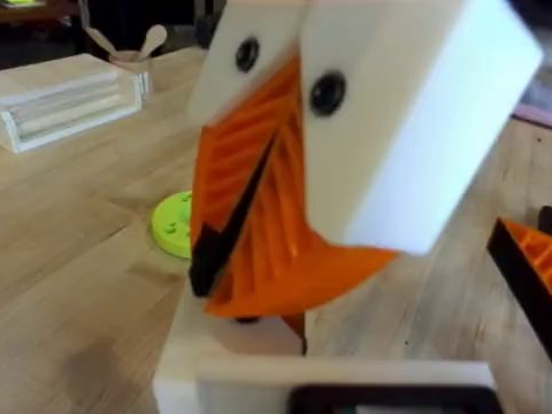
Could you estimate how far point column 507, row 211 is from the camera, in inches? 20.4
Could you estimate how far point column 242, row 66 is from the camera, in inches? 6.0
Could you estimate how far point column 10, row 163 is from the camera, in inches? 19.2
